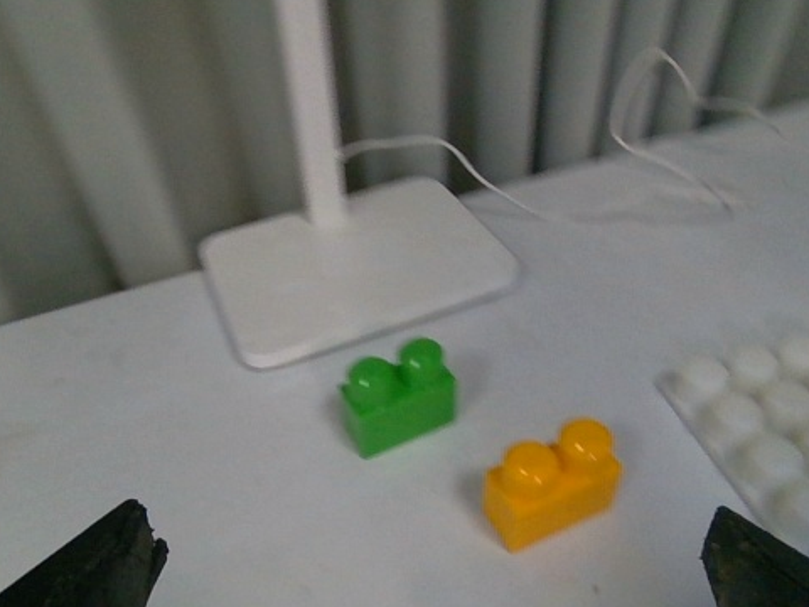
Find the true width of the block at (545, 486). I need it in centimeters. Reply in plain English. -> Around 7.5 cm across.
Between the block at (545, 486) and the green brick at (395, 402), how far is it in centimeters? Reply in plain English. -> Approximately 10.6 cm.
Depth estimate for the green brick at (395, 402), please. I need it in centimeters. Reply in plain English. -> About 40.5 cm from the camera.
